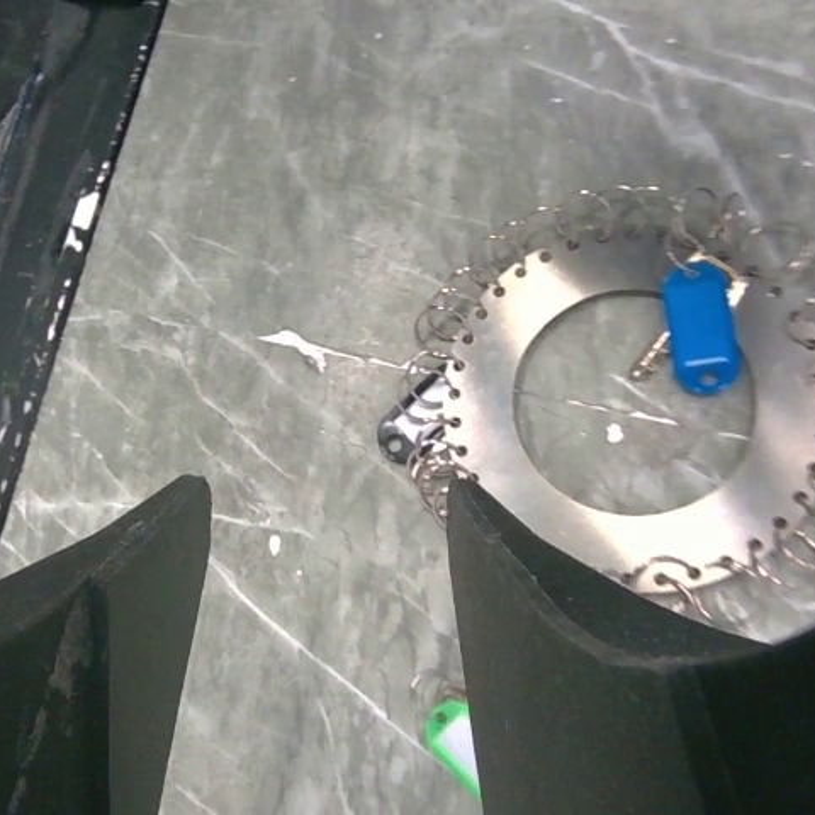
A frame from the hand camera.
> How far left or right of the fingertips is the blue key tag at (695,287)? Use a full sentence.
Measured left/right from the fingertips, the blue key tag at (695,287) sits 13.2 centimeters to the right.
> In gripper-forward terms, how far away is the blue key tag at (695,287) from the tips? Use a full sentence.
Along the tool axis, the blue key tag at (695,287) sits beyond the tool tip by 12.5 centimeters.
